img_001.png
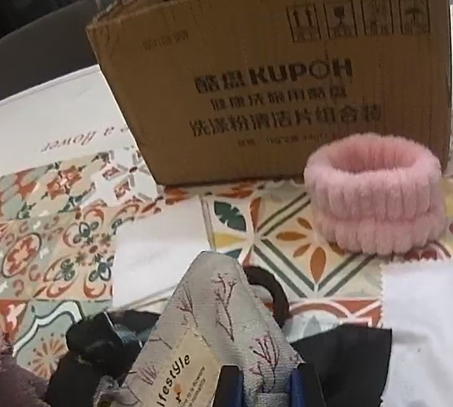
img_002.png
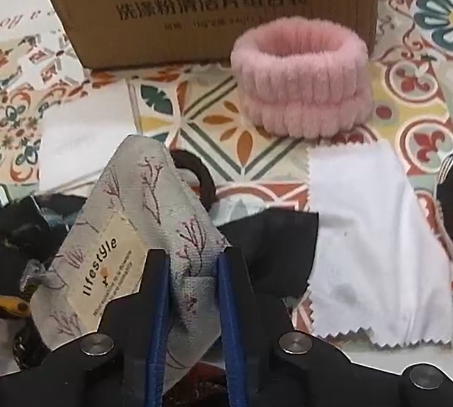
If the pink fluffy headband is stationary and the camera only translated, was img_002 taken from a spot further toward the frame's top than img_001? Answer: no
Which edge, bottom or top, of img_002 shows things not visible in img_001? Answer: bottom
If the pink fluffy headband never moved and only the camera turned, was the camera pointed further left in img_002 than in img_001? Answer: no
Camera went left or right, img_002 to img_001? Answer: left
